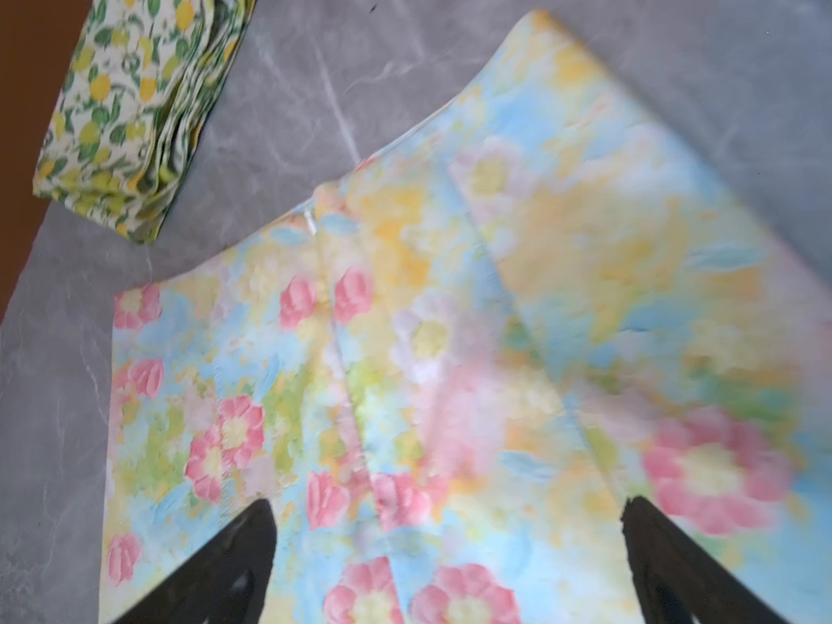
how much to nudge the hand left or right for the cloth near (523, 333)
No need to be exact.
Laterally, the cloth near (523, 333) lies away from the gripper tips by 4 cm to the right.
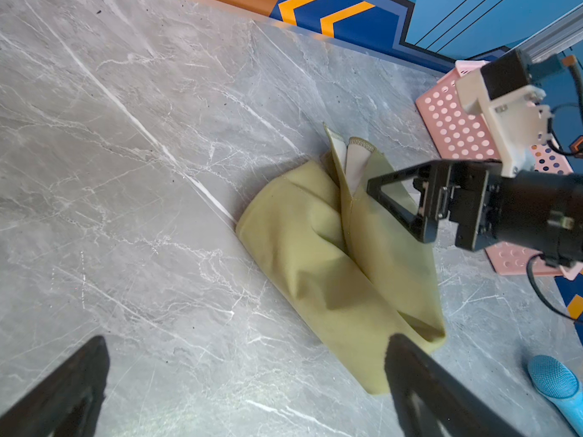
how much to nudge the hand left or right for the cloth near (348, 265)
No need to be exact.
Laterally, the cloth near (348, 265) lies away from the gripper tips by 10 cm to the right.
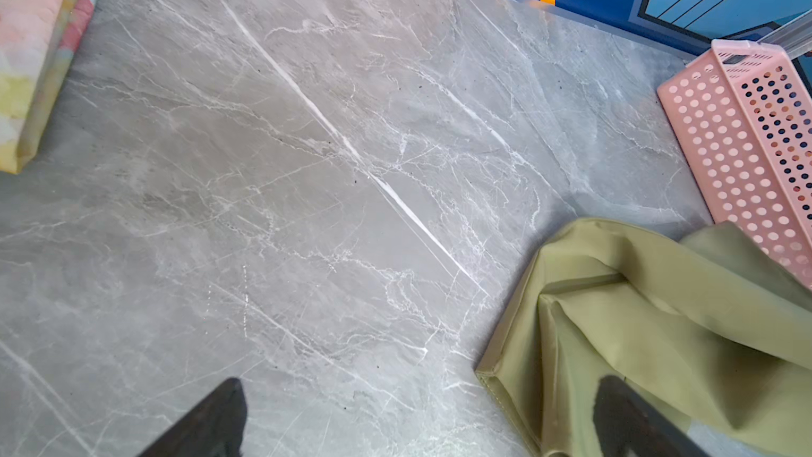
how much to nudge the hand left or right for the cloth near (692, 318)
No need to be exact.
Laterally, the cloth near (692, 318) lies away from the gripper tips by 24 cm to the right.
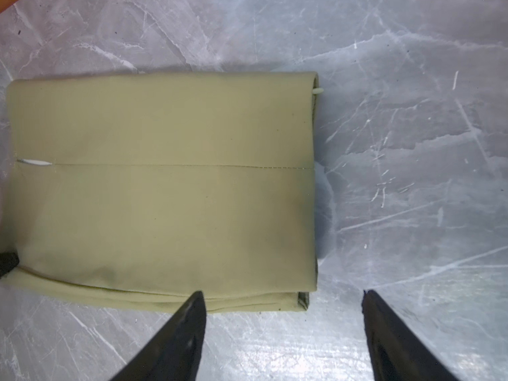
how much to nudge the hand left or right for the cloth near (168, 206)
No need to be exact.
Laterally, the cloth near (168, 206) lies away from the gripper tips by 10 cm to the left.
